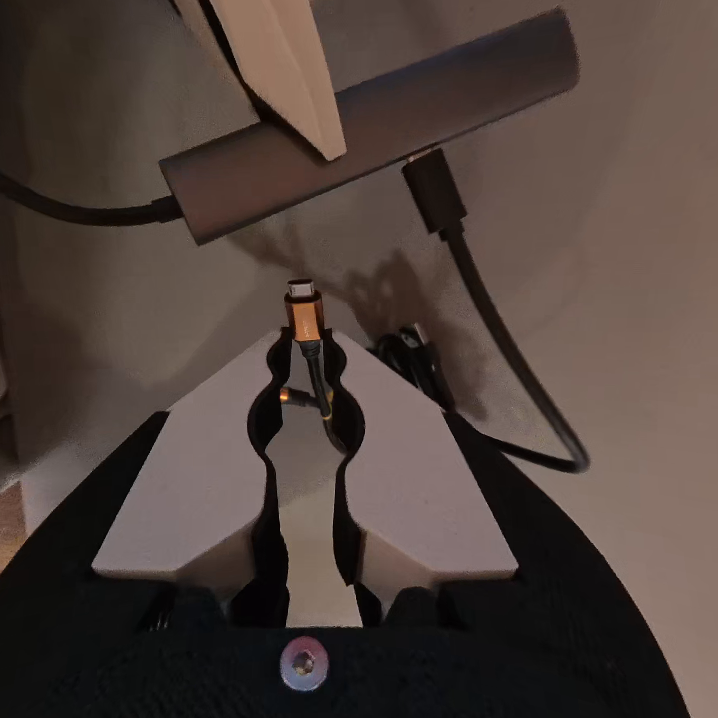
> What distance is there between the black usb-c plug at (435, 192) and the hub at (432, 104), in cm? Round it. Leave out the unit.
2
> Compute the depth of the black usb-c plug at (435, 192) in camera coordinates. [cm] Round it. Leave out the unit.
13
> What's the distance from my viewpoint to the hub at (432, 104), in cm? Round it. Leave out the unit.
12
